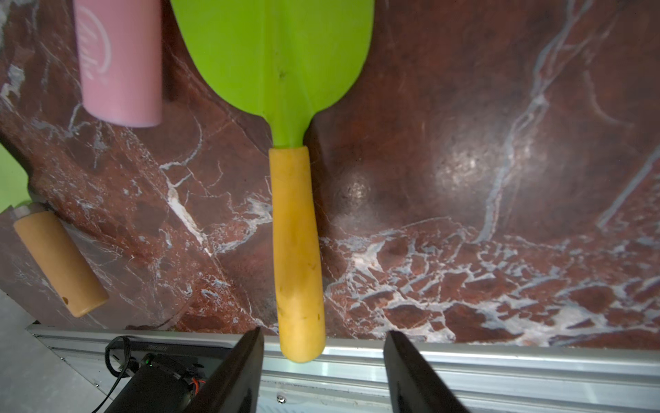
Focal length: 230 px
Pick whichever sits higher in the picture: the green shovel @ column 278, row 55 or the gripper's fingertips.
The green shovel @ column 278, row 55 is higher in the picture.

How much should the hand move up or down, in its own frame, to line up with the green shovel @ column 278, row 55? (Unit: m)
Shift 0.097 metres up.

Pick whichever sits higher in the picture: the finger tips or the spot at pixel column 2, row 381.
In the picture, the finger tips appear higher than the spot at pixel column 2, row 381.

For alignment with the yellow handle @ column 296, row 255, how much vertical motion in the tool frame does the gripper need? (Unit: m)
Estimate: 0.022 metres up.

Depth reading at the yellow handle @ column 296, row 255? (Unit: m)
Maybe 0.105 metres.

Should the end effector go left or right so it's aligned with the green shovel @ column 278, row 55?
Easy: left.

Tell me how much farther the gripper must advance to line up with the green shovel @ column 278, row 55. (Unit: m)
0.040 metres forward.

